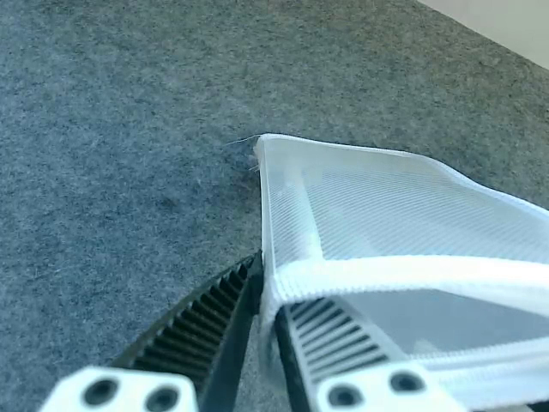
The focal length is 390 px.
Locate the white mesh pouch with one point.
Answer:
(403, 215)

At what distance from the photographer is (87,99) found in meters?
0.333

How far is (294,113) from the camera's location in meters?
0.356

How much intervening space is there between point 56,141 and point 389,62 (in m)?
0.326

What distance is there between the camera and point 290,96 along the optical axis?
14.44 inches

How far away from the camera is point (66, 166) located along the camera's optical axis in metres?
0.297

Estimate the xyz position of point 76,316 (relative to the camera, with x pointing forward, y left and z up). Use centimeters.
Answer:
(24.4, 12.3, -7.5)

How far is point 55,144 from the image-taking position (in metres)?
0.306

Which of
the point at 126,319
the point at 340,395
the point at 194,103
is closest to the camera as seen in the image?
the point at 340,395

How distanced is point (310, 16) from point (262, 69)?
0.103 meters

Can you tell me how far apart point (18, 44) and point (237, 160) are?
23.5 cm

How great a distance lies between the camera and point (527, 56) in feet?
1.449

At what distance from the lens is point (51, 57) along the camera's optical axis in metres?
0.352

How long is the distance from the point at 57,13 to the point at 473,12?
448mm

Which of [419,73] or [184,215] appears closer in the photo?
[184,215]

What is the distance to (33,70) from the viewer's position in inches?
13.45

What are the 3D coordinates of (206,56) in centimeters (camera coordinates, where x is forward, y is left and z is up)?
(37.9, 6.5, 13.6)

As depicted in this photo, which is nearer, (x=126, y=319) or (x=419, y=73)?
(x=126, y=319)
